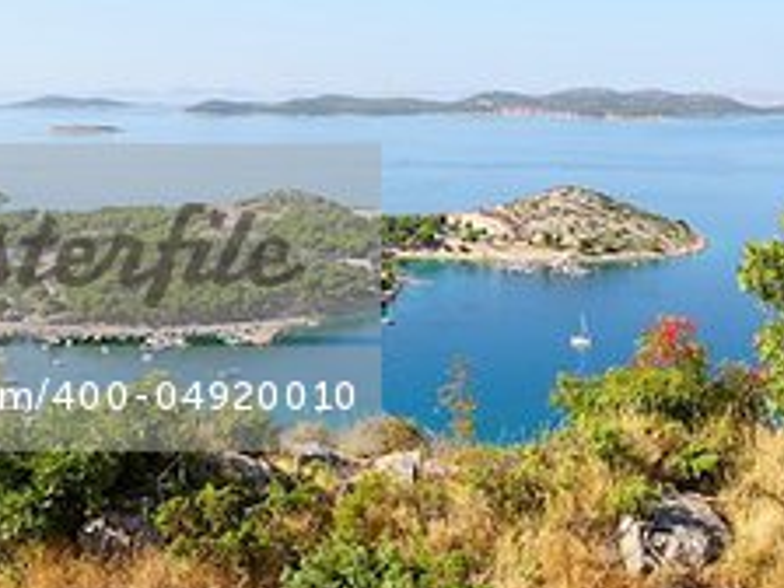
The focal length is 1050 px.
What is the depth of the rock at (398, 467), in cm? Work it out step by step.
Edge pixels: (371, 467), (425, 467)
Actual size ~ 38.7 cm
Size in the image = 425 - 371 = 54 px
Depth = focal length * actual size / size in the image = 1050 * 38.7 / 54 = 752.5 cm
